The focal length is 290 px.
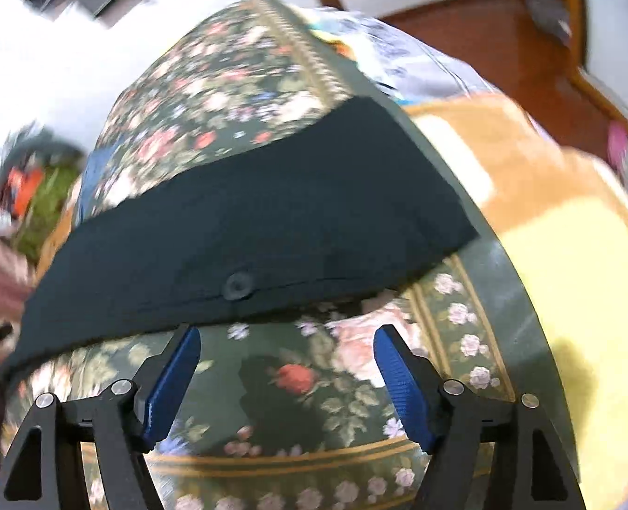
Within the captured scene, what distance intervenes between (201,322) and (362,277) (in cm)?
9.6

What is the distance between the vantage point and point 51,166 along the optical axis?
1124mm

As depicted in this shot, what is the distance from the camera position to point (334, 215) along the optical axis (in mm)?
178

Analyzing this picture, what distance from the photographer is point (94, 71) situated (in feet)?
3.100

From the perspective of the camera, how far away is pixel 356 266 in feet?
0.527

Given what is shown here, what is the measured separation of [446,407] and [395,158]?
6.51 inches

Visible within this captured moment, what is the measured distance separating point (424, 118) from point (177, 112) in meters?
0.342

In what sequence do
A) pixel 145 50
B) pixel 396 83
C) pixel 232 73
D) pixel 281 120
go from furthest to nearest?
pixel 145 50 > pixel 232 73 > pixel 281 120 > pixel 396 83

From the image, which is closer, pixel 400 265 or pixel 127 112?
pixel 400 265

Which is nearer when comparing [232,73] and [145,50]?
[232,73]

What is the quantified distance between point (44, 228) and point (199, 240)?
5.666 ft

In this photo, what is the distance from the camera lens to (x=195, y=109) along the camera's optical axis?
0.353m

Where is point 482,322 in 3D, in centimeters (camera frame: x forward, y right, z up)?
(13.0, 8.9, -3.5)

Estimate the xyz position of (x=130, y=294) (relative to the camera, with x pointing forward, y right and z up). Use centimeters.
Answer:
(17.3, -13.0, -2.8)

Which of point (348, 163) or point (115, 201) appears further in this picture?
point (115, 201)

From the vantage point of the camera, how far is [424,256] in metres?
0.156

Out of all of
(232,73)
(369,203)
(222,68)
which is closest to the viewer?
(369,203)

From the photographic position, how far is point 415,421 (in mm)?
72

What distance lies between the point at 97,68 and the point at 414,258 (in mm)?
1709

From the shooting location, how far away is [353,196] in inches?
7.27

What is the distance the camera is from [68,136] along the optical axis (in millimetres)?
1147

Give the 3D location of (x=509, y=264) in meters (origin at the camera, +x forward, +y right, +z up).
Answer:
(0.136, 0.112, -0.005)

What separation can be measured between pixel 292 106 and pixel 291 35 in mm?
172
